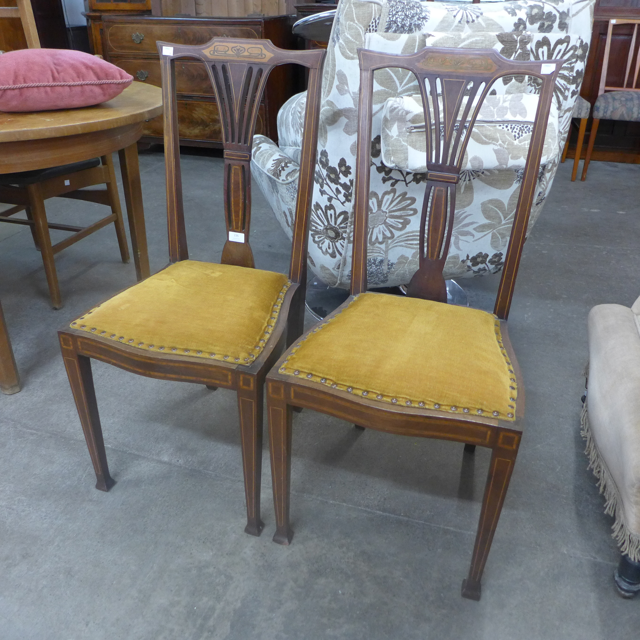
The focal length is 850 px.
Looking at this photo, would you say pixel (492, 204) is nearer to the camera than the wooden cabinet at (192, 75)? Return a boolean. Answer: true
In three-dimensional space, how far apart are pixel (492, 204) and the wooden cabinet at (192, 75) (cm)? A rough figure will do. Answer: 207
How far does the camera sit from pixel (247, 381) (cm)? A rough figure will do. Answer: 143
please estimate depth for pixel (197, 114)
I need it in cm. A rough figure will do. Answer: 369
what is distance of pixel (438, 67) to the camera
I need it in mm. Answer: 1519
